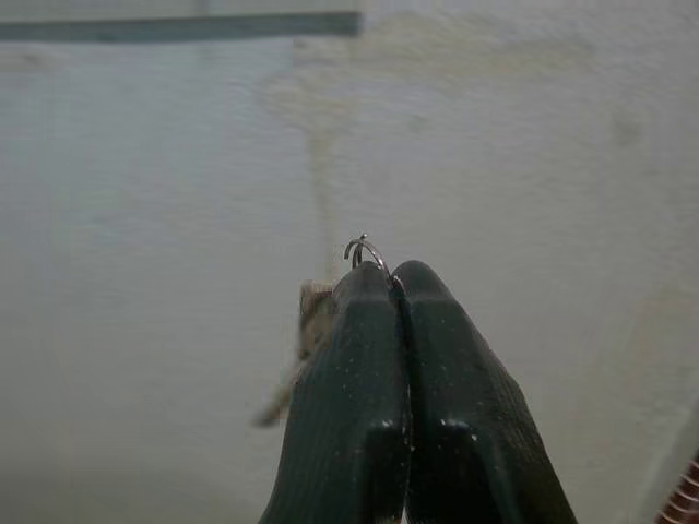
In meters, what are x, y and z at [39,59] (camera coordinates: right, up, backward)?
(-0.192, 0.121, -0.278)

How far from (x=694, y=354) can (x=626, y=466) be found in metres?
0.140

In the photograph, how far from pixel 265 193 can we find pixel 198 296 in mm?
117

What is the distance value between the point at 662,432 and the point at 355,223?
0.322 meters

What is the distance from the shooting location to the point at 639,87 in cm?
24.4

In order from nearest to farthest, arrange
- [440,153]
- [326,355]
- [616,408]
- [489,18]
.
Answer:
[326,355], [489,18], [440,153], [616,408]

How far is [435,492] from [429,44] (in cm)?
24.0

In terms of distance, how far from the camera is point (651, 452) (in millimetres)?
391

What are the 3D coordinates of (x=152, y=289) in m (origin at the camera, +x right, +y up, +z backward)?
(-0.164, -0.030, -0.370)

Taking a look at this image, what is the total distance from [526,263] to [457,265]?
0.048 metres

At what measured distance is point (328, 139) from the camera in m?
0.282

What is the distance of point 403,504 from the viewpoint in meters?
0.063

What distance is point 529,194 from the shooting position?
0.284 m

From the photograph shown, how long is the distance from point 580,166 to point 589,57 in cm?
6.3

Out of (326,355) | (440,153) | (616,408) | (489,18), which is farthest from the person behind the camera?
(616,408)

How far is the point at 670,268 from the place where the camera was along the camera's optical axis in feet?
0.978

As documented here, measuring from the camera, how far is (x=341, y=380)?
62 millimetres

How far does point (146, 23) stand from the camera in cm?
25.6

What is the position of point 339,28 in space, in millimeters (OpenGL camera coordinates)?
(-5, 125, -247)

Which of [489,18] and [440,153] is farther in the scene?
[440,153]

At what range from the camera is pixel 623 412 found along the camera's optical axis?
0.370 metres

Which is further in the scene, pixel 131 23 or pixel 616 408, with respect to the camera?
pixel 616 408
